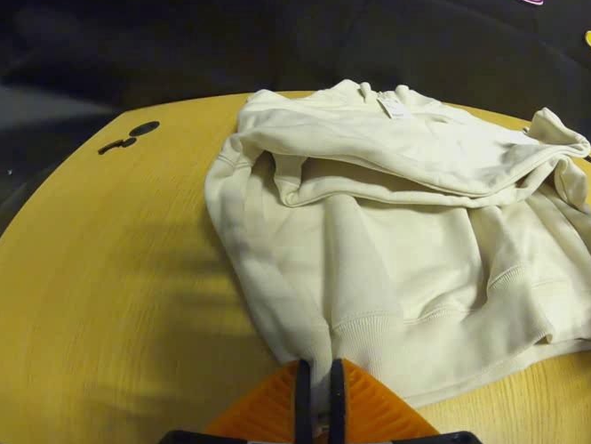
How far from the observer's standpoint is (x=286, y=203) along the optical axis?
0.218 m

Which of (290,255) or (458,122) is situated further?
(458,122)

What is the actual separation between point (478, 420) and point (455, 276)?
10.3 cm

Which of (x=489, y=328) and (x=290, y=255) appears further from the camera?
(x=290, y=255)

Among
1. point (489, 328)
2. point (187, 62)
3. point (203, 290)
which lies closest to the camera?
point (489, 328)

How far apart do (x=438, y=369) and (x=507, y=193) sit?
0.553 ft

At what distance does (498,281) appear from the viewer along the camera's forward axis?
0.133m

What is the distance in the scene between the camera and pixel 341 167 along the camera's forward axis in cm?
21.5

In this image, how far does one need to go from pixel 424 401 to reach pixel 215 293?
146 mm

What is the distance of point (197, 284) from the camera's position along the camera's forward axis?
0.185 meters

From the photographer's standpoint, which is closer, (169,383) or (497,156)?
(169,383)

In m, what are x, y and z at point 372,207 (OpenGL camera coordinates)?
(0.058, 0.013, -0.210)

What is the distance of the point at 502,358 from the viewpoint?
0.102 metres

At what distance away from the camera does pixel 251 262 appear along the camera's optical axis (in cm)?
16.9

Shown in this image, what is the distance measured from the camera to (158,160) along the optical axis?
1.049 feet

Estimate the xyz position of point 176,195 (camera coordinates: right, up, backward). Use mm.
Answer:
(-117, 31, -262)

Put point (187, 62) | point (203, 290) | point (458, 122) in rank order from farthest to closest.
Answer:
1. point (187, 62)
2. point (458, 122)
3. point (203, 290)

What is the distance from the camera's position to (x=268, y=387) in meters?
0.101

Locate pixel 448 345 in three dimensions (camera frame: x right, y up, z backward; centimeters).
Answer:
(7.9, -7.3, -12.0)

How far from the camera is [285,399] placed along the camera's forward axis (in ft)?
0.299

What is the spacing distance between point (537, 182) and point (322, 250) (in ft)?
0.643

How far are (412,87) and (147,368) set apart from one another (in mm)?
569

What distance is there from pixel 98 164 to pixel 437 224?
445mm
